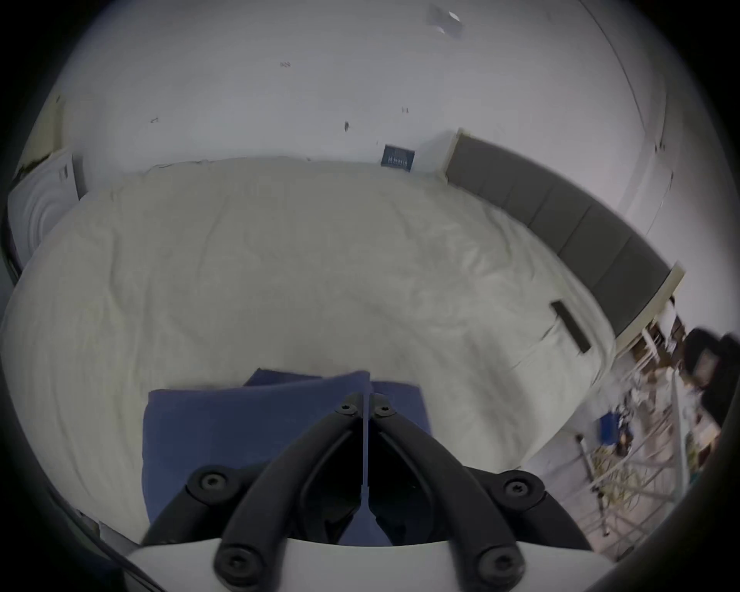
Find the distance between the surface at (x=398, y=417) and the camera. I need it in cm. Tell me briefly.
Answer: Close to 8.1 cm.
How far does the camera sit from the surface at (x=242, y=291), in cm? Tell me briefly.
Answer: About 23.3 cm.
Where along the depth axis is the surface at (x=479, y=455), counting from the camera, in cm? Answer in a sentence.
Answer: That's 16.1 cm.
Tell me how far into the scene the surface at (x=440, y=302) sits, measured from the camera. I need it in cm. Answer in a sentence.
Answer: The depth is 29.2 cm.
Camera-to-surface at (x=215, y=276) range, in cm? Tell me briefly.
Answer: Estimated at 23.7 cm.
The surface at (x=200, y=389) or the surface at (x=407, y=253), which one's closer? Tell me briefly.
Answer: Closer: the surface at (x=200, y=389)
